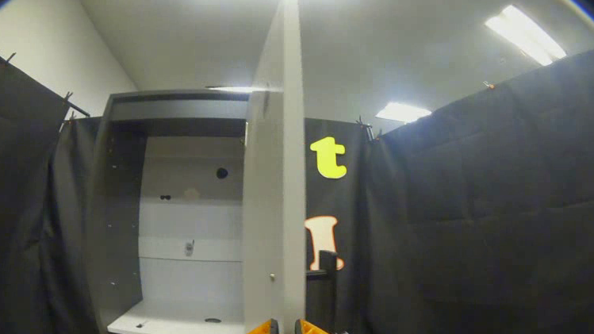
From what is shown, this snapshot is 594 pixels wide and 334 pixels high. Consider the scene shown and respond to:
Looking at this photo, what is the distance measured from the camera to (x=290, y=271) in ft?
0.421

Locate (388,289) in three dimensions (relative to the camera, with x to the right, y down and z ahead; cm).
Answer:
(43.3, 62.6, 101.0)

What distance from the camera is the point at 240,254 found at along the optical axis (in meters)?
0.728

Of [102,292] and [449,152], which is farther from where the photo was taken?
[449,152]

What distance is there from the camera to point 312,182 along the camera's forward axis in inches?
52.85

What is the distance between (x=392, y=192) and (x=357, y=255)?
1.324 ft

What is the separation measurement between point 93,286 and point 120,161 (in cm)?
36.7

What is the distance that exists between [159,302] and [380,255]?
0.980 metres

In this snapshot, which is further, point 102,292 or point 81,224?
point 81,224

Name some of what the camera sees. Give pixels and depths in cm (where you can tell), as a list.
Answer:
- cabinet door (277, 217)
- bottom shelf (173, 324): 45.8 cm

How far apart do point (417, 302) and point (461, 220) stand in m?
0.433

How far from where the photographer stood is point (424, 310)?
0.816 meters

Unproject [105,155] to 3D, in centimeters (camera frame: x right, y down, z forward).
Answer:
(-43.6, -5.3, 48.1)

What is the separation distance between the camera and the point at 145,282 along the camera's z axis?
0.624m

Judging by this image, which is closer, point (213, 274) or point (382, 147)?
point (213, 274)

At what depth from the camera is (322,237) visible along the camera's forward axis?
1.213 m

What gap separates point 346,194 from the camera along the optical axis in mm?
1339

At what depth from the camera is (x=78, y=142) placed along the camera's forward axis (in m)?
1.017
